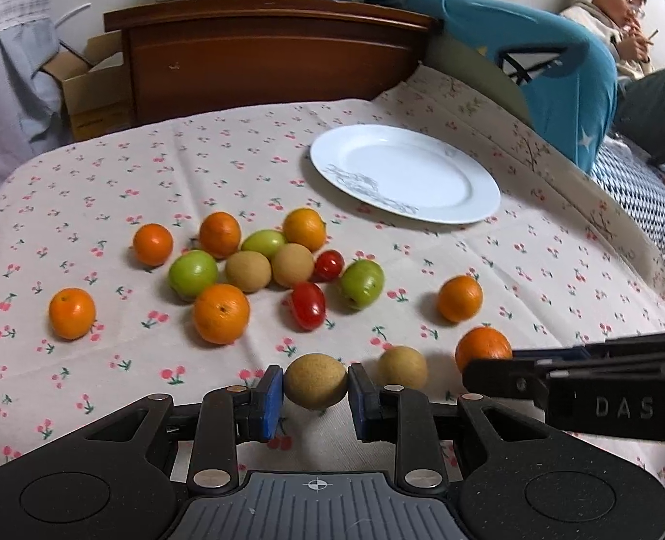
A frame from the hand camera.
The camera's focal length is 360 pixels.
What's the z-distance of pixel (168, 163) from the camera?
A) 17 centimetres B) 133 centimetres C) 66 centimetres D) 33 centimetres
D
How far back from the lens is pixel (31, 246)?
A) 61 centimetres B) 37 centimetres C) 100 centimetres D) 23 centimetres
D
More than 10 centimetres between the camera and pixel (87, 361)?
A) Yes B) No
A
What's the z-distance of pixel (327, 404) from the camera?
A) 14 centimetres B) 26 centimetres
A
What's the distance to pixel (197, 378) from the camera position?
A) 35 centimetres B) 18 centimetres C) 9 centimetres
B
